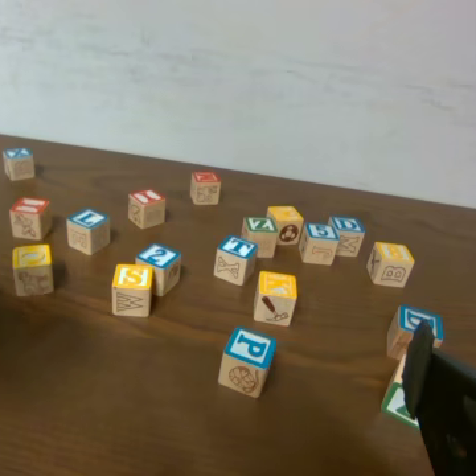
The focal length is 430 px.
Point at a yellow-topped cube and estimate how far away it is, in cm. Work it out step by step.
Location: (31, 257)
Endpoints: (31, 245), (34, 294)
Span in pixels = √((34 − 31)² + (294 − 245)²) = 49 px
Actual span ≈ 4.1 cm
Depth = focal length × actual span ÷ span in pixels = 430 × 4.1 ÷ 49 = 36.0 cm
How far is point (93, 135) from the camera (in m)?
0.637
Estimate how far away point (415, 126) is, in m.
0.541
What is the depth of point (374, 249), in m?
0.418
